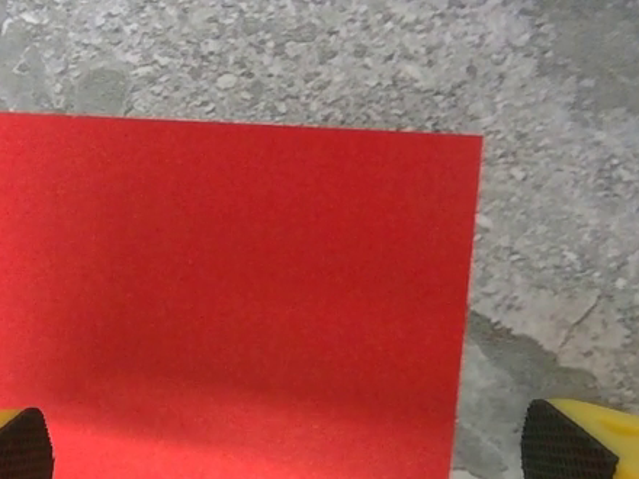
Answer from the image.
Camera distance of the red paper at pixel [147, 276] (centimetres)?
Looks like 10.2 cm.
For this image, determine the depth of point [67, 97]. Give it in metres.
The camera is 0.099 m from point [67, 97].
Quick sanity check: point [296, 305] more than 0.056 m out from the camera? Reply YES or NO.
YES.
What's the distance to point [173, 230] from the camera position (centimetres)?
It's 10.0 cm away.
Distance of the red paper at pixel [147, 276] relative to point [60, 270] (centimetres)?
It comes to 1.7 cm.
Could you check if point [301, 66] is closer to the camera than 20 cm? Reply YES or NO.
YES.
